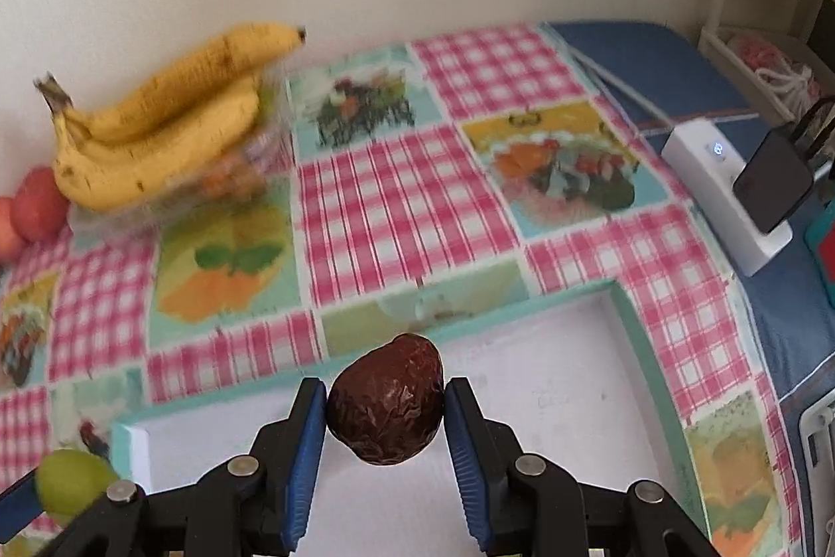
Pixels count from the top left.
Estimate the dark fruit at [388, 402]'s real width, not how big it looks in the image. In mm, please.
38
